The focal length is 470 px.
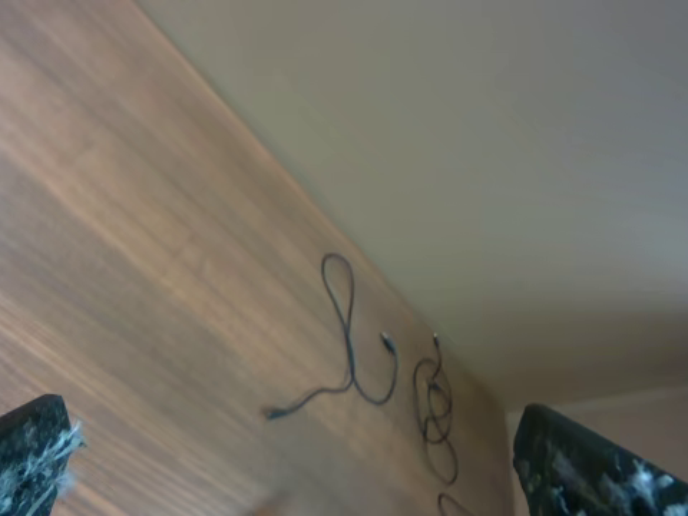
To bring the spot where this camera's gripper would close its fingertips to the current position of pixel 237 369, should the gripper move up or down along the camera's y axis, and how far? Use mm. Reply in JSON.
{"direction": "down", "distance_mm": 107}

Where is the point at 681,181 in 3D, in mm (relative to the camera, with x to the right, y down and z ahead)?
(523, -119, 773)

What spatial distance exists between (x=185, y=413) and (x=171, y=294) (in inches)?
5.47

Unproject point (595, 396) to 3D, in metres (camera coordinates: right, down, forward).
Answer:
(0.575, 0.319, 1.122)

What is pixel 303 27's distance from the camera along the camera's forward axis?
69.8 cm

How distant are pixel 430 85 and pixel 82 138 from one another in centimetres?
50.2

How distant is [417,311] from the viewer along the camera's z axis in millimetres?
1039

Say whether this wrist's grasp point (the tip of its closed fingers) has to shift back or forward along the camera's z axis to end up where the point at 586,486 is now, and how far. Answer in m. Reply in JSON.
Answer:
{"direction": "back", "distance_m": 0.017}

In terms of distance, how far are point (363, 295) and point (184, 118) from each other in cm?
44.7

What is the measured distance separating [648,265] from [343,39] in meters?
0.668

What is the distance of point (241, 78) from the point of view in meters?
0.760

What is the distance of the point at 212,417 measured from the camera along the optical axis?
1.715 feet

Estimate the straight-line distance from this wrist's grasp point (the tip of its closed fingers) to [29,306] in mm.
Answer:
423

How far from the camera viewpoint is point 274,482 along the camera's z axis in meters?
0.558

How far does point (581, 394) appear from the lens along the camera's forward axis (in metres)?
1.127

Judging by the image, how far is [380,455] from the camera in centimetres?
74.6

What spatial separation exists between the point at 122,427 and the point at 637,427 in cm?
105.8

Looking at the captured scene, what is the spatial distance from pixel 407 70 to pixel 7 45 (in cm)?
53.1

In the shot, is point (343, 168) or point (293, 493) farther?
point (343, 168)

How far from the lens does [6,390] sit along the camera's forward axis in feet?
1.206

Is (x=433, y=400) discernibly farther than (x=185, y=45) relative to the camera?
Yes

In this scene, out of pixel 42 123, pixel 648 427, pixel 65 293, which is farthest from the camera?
pixel 648 427

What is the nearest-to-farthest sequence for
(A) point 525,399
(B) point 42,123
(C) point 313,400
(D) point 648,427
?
1. (B) point 42,123
2. (C) point 313,400
3. (D) point 648,427
4. (A) point 525,399

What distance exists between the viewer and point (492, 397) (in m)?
1.184

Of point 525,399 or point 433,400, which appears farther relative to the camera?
point 525,399

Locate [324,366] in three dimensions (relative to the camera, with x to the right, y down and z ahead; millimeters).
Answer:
(-32, 167, 720)

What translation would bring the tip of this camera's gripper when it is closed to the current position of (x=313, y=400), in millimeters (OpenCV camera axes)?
(-35, 172, 575)
